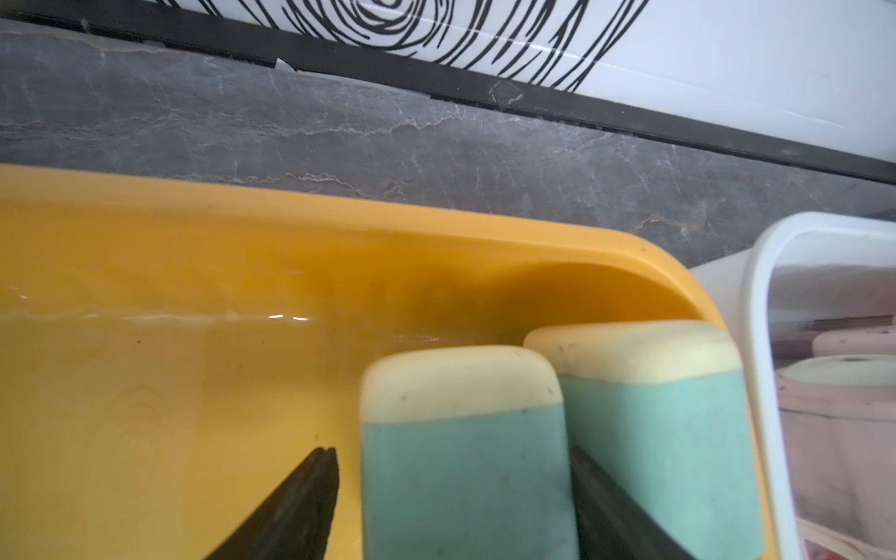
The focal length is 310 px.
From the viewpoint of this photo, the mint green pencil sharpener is 71 mm away.
